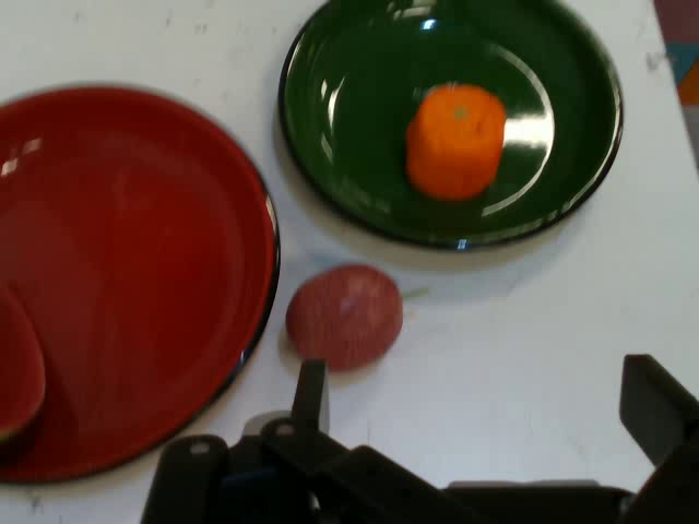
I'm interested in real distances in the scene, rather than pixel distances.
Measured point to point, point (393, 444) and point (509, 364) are 8.4 cm apart.
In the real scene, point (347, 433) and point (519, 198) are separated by 18.9 cm, point to point.
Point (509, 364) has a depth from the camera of 39.4 cm.
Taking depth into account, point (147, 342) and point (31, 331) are 6.6 cm apart.
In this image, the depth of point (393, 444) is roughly 37.5 cm.
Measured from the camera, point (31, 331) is 38.8 cm away.
